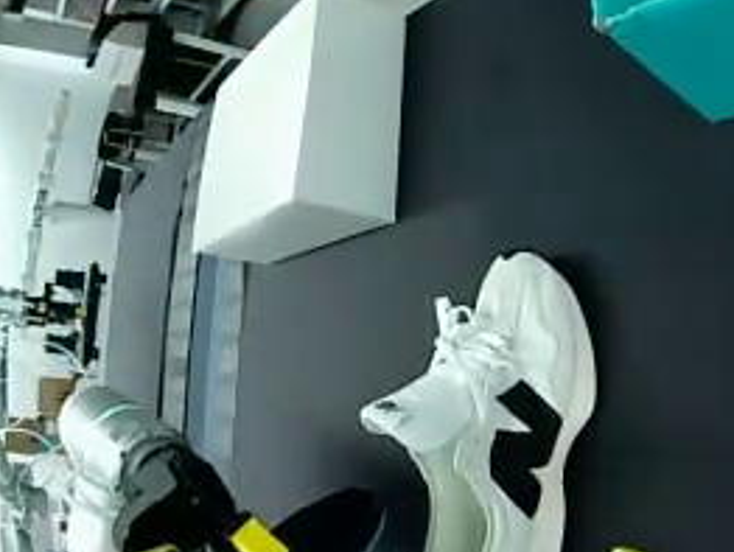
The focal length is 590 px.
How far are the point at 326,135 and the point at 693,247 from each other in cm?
42.8

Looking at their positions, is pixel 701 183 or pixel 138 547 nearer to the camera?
pixel 701 183

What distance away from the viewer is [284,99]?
0.712m

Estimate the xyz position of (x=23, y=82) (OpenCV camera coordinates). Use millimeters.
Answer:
(-2901, -1713, 4204)

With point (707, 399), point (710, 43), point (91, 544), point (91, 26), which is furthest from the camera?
point (91, 26)

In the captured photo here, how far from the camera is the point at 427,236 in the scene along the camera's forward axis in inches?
26.22

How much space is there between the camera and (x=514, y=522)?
409 millimetres

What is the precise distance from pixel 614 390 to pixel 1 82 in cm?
525.5

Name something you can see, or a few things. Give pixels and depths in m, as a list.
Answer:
- shoe (497, 427): 0.423 m
- white box (301, 119): 0.661 m

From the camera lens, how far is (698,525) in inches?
13.50

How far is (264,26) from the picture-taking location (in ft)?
12.271

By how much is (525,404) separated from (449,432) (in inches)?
2.69

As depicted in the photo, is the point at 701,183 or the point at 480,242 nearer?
the point at 701,183

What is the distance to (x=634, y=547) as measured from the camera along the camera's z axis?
1.250 ft

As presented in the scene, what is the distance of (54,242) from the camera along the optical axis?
12.288 ft

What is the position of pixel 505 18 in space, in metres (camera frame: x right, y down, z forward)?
(0.151, -0.294, 0.607)

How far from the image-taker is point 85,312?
3625 mm

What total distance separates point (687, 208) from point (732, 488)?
0.688 ft
